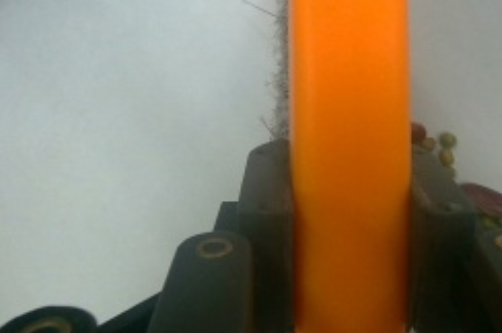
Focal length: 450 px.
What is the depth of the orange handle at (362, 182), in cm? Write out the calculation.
Actual size ≈ 1.8 cm
Edges: (293, 182), (408, 182)
Apparent size = 408 − 293 = 115 px
Distance from the camera = focal length × actual size / apparent size = 450 × 1.8 / 115 = 7.0 cm
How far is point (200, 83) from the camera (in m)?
0.161
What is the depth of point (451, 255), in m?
0.069
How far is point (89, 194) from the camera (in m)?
0.178
